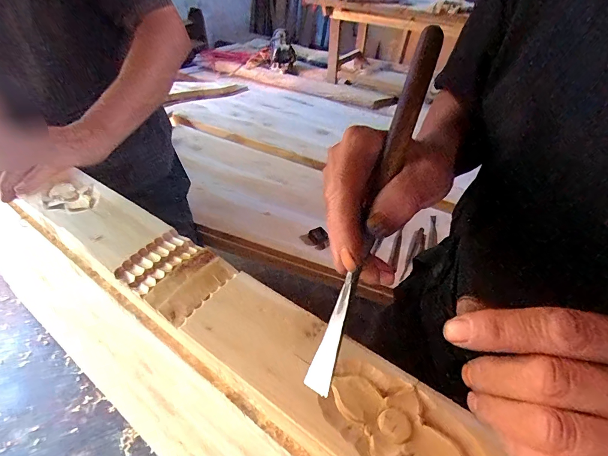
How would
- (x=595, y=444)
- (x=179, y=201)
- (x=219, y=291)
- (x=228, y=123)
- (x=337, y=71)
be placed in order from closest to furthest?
(x=595, y=444)
(x=219, y=291)
(x=179, y=201)
(x=228, y=123)
(x=337, y=71)

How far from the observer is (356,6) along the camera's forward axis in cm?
235.4

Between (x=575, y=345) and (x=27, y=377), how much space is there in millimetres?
1740

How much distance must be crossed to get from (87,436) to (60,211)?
45.42 inches

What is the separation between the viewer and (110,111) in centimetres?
65.9

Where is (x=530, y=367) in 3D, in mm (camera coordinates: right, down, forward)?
(103, 63, 158)

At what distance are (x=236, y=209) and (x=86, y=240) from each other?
83.5 cm

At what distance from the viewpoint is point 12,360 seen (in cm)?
137.0

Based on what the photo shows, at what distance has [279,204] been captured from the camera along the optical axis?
1213 millimetres

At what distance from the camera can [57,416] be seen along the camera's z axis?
47.86 inches

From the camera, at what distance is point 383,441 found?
18.9 cm

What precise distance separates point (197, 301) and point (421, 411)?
0.178 meters

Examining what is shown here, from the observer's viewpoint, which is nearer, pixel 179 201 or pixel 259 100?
pixel 179 201

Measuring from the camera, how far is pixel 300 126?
190.4 centimetres

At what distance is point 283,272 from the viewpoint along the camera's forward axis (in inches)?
39.93

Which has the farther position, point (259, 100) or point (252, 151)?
point (259, 100)

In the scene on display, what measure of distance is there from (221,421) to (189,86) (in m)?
1.983

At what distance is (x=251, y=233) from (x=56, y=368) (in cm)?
97.0

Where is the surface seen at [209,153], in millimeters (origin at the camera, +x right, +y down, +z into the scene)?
(-379, -299, 1385)

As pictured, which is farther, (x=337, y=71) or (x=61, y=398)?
(x=337, y=71)

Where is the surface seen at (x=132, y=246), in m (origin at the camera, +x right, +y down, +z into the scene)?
(-0.164, 0.018, 0.331)

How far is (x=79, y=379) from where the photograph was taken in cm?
128.7

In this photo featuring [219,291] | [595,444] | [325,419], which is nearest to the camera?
[595,444]
